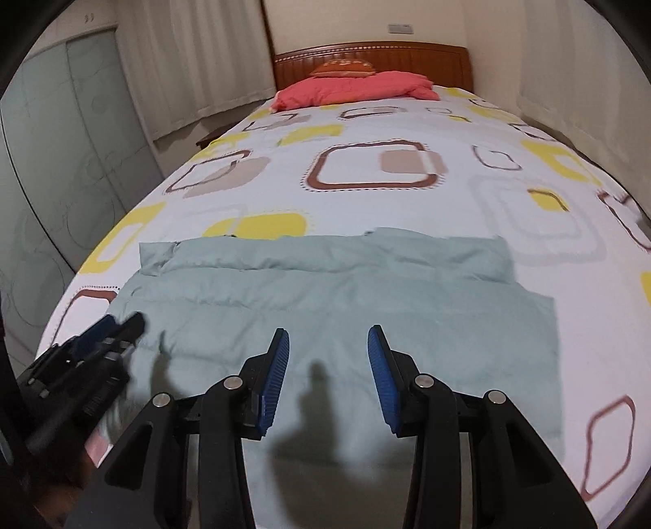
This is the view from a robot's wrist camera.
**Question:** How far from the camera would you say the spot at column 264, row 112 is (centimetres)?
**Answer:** 115.8

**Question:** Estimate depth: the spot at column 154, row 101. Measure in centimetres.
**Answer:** 135.4

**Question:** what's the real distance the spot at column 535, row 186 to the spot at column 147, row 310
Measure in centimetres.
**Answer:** 62.4

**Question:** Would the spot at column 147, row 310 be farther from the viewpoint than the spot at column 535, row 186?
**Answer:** nope

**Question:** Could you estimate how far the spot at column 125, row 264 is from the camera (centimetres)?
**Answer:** 34.5

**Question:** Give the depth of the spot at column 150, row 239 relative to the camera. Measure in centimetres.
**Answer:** 38.3

